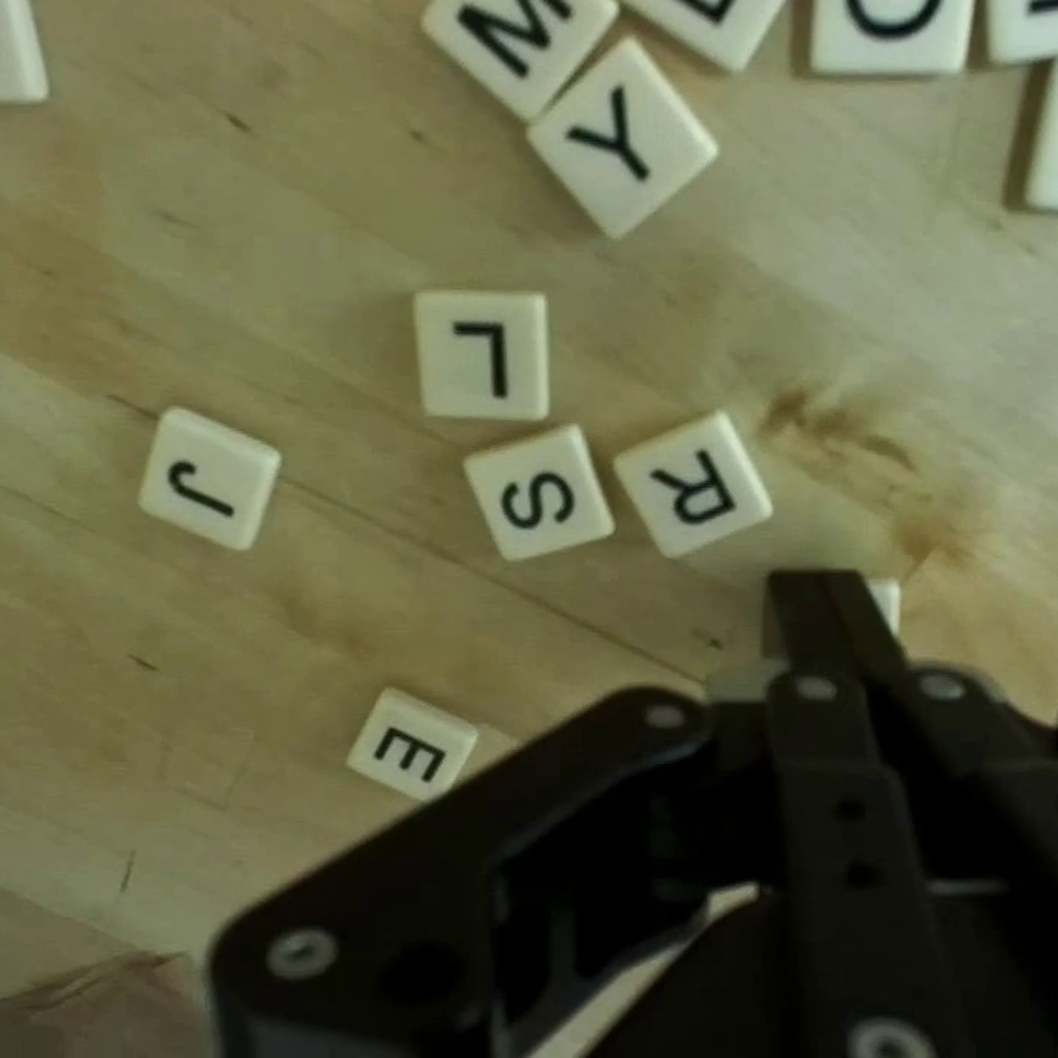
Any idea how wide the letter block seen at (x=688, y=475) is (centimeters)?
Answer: Just about 1.9 cm.
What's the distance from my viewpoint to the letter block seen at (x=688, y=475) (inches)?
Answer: Estimated at 6.4 in.
